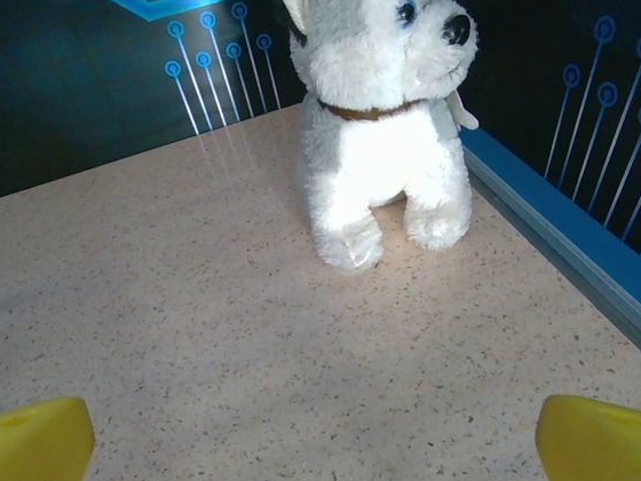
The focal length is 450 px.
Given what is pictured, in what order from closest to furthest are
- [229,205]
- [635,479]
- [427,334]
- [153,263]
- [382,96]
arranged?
[635,479]
[382,96]
[427,334]
[153,263]
[229,205]

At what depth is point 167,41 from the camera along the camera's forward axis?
0.497 metres

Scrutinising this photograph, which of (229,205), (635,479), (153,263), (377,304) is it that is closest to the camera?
(635,479)

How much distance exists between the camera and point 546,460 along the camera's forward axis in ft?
0.297

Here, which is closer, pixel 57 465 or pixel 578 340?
pixel 57 465

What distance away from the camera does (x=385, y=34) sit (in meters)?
0.251

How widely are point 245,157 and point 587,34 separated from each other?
1.101 ft

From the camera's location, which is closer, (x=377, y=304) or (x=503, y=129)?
(x=377, y=304)

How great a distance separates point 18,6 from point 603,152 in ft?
1.794

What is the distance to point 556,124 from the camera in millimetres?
387

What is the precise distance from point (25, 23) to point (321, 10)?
1.210ft

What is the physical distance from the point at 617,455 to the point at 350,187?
0.269 meters

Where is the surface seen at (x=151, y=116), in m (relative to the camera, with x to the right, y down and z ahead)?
(-0.205, -0.150, 0.540)

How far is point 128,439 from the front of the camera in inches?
11.14

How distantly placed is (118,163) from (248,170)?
183mm

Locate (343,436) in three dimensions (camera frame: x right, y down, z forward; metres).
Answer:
(0.014, 0.118, 0.265)

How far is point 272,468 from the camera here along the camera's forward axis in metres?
0.257

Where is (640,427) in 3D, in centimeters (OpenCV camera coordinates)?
(5.3, 3.1, 7.4)

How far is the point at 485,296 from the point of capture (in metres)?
0.323

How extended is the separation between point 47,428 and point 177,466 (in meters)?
0.218

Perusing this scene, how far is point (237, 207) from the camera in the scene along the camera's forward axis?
44.5 centimetres

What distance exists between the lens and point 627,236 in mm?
344

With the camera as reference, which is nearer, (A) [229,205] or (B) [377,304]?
(B) [377,304]
